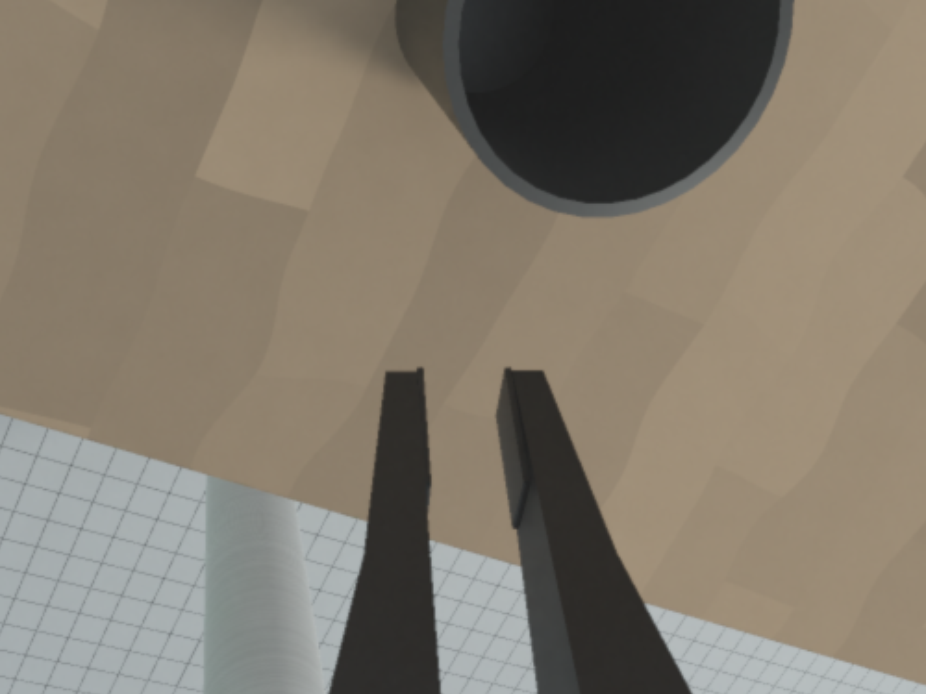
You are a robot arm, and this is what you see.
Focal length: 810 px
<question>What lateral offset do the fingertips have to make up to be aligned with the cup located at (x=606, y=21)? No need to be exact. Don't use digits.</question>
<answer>five centimetres right</answer>
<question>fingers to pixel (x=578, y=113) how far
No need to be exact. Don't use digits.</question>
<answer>eleven centimetres</answer>
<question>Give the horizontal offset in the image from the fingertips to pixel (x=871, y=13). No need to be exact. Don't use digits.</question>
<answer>fifteen centimetres right</answer>
